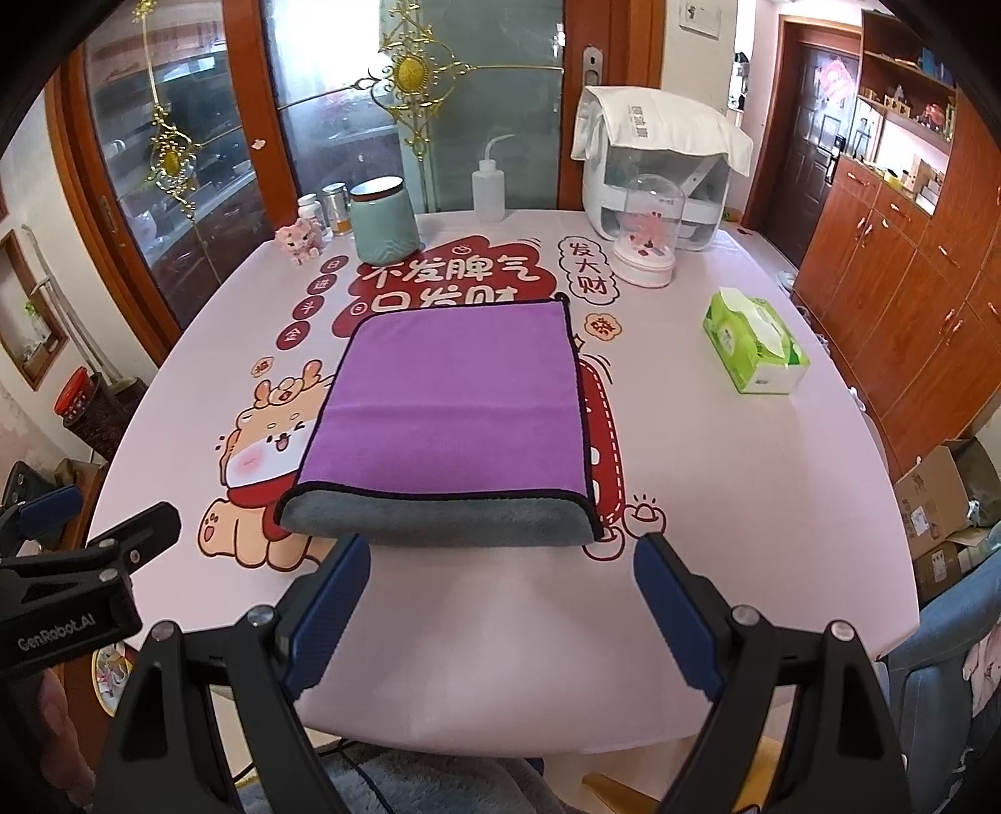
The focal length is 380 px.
Input: With the photo rotated by two full turns, is the grey underside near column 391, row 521 to the left or right of the green tissue pack? Format: JSON
Output: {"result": "left"}
Input: If you wanted to hide one of these under the other, which would go underneath, the green tissue pack or the purple towel near column 450, row 433? Format: JSON
Output: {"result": "the green tissue pack"}
Input: Does a leftward nudge carry the green tissue pack toward the centre or away from the centre of the image? Format: JSON
Output: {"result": "toward the centre"}
